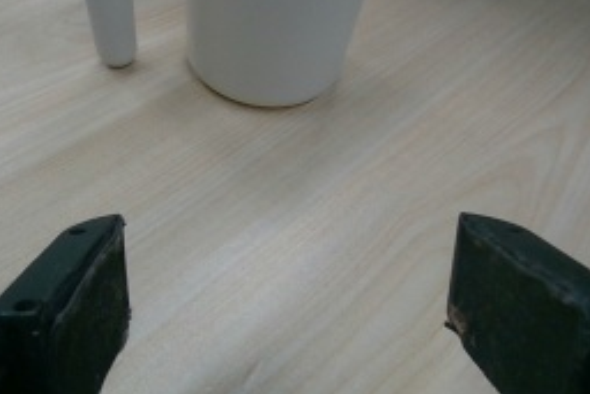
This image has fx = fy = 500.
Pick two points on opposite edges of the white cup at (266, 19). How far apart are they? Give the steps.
Actual span ≈ 6.4 cm
Opposite edges: (190, 19), (353, 19)
Span in pixels = 353 - 190 = 163 px
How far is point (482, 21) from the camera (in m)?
0.276
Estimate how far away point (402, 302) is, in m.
0.164
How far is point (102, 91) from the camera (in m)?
0.212
